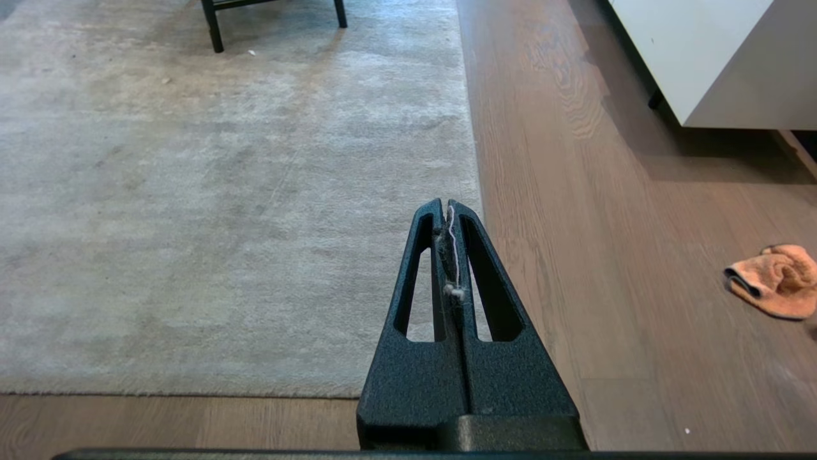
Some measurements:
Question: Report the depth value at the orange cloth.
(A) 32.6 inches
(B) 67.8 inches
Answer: (A) 32.6 inches

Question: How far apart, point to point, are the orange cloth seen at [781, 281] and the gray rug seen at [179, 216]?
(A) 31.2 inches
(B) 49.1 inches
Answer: (B) 49.1 inches

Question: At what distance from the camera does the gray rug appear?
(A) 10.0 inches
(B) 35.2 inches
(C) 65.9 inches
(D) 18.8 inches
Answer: (B) 35.2 inches

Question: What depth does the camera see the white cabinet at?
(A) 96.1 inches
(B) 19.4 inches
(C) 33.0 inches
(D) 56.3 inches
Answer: (C) 33.0 inches

